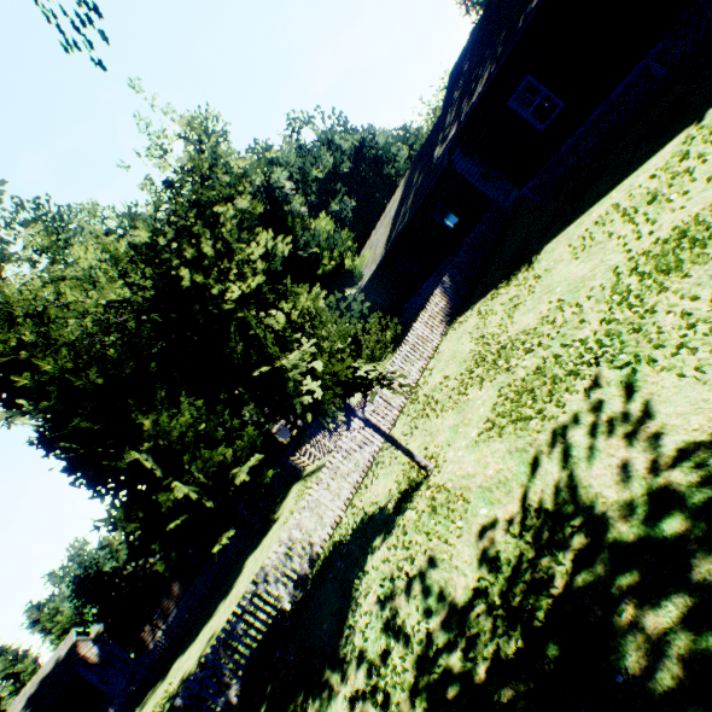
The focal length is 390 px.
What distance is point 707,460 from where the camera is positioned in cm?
349

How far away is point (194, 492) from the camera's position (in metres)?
21.0

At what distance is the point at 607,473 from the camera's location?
4.35 meters

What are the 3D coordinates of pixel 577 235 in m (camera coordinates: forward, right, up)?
(9.58, 5.51, 2.98)

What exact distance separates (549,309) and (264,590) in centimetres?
983

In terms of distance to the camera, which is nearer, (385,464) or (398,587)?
(398,587)

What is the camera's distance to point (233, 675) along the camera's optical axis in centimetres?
918

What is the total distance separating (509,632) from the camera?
13.4 ft

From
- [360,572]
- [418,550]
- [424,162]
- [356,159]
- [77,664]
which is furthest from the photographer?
[356,159]

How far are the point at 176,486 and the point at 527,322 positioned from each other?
1991cm

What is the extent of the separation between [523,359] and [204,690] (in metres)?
10.3

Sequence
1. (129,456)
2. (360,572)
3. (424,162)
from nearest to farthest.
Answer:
(360,572)
(129,456)
(424,162)

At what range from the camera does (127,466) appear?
69.1ft

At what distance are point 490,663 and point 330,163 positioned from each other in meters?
42.6

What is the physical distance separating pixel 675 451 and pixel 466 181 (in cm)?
1966

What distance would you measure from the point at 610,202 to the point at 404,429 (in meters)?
8.01

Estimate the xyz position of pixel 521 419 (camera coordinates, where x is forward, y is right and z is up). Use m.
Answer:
(6.18, 2.67, -1.02)

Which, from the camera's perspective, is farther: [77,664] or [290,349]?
[77,664]

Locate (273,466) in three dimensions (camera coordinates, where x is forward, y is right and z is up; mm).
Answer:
(39463, -8428, -11292)

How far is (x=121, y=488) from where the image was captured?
21.8 metres

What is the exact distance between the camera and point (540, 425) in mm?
5709

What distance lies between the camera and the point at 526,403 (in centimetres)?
633

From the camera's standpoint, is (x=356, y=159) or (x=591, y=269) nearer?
(x=591, y=269)
